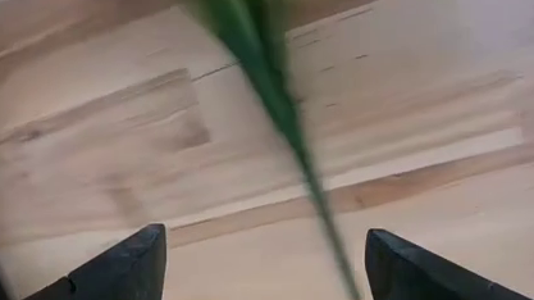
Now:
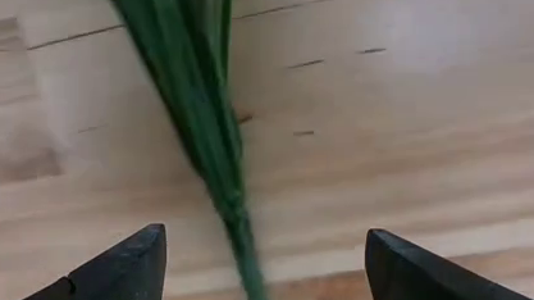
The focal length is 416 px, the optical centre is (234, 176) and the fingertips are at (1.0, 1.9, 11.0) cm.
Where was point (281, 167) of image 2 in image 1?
[323, 124]
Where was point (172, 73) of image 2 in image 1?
[263, 82]
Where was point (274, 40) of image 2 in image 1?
[311, 58]
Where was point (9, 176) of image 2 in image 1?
[184, 145]
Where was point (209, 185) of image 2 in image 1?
[287, 137]
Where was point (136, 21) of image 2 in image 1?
[244, 59]
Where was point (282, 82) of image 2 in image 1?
[316, 79]
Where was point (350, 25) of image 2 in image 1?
[347, 45]
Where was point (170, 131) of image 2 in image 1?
[265, 112]
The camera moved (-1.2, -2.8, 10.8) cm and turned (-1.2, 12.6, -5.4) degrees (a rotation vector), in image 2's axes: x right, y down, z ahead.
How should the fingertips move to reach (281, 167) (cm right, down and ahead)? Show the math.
Match in image 1: (323, 124)
Lens distortion: small
Corrected for the turn = (323, 124) rotated by (1.2, -12.6, 5.4) degrees = (235, 121)
Parallax in x = 235 − 281 = -46 px
Pixels from centre = 235 − 234 = 1 px
Depth = (focal length × move right − pixels from centre × move ahead) / parallax = (416 × (-1.2) − 1 × 10.8) / (-46) = (-499.2 − 10.8) / (-46) = -510 / (-46) = 11.1 cm
Right of the camera = (x − centre x) × depth / focal length = (281 − 234) × 11.1 / 416 = 1.3 cm
Down from the camera = (y − centre y) × depth / focal length = (167 − 176) × 11.1 / 416 = -0.2 cm
Offset = (right, down, depth) − fingertips = (1.3, -0.2, 11.1) − (1.0, 1.9, 11.0) = (0.3, -2.1, 0.1) cm
If I closed now, would that point be between the fingertips? no
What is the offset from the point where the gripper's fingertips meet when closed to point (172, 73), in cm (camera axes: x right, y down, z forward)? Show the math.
Match in image 1: (263, 82)
Lens distortion: small
Corrected for the turn = (263, 82) rotated by (1.2, -12.6, 5.4) degrees = (180, 71)
Parallax in x = 180 − 172 = 8 px, too small to triangulate
Depth ≈ 10.3 cm
Right of the camera = (x − centre x) × depth / focal length = (172 − 234) × 10.3 / 416 = -1.5 cm
Down from the camera = (y − centre y) × depth / focal length = (73 − 176) × 10.3 / 416 = -2.6 cm
Offset = (right, down, depth) − fingertips = (-1.5, -2.6, 10.3) − (1.0, 1.9, 11.0) = (-2.5, -4.5, -0.7) cm
If I closed now, would that point be between the fingertips? no
